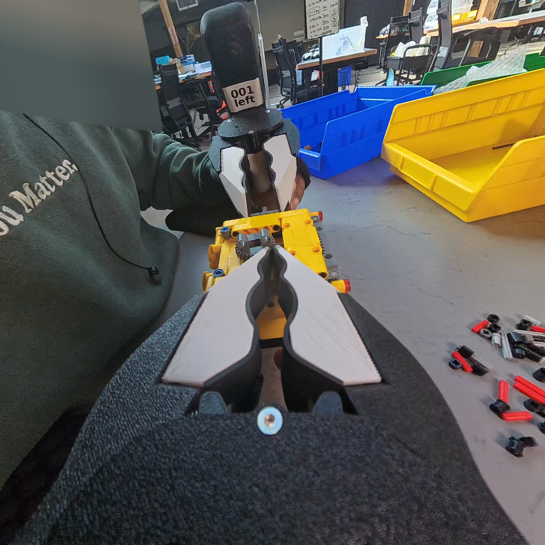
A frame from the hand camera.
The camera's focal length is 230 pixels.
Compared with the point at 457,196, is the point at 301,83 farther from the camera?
yes
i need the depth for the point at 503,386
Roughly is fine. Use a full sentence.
The distance between the lens and the point at 503,386 is 0.16 meters.
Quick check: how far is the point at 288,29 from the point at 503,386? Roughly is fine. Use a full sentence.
The distance separating the point at 288,29 and the point at 503,386 is roughly 6.95 meters.
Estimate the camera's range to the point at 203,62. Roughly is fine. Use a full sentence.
Looking through the camera, the point at 203,62 is about 4.17 meters away.
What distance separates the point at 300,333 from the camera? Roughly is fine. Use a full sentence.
The point at 300,333 is at a depth of 0.08 meters.
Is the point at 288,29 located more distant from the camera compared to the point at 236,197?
yes
